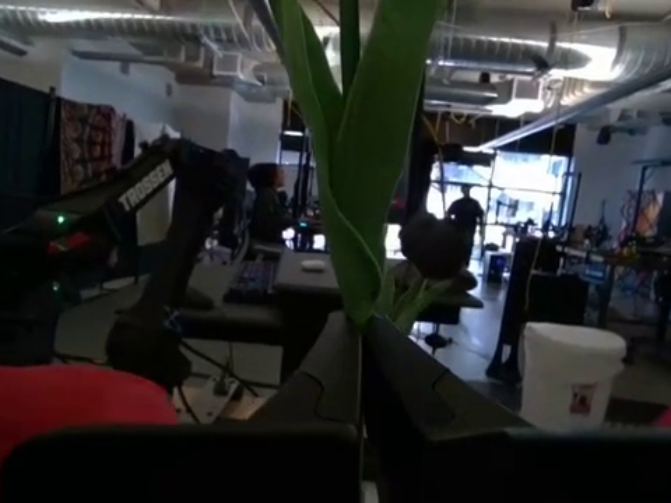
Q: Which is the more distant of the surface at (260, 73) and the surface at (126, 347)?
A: the surface at (260, 73)
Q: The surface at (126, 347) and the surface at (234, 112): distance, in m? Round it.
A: Somewhere around 5.2 m.
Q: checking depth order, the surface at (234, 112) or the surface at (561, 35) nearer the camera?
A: Looks like the surface at (561, 35).
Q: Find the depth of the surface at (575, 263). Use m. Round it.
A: Its depth is about 4.6 m.
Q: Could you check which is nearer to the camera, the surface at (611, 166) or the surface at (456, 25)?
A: The nearer one is the surface at (456, 25).
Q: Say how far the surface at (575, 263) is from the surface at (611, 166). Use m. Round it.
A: About 1.2 m, straight-line.
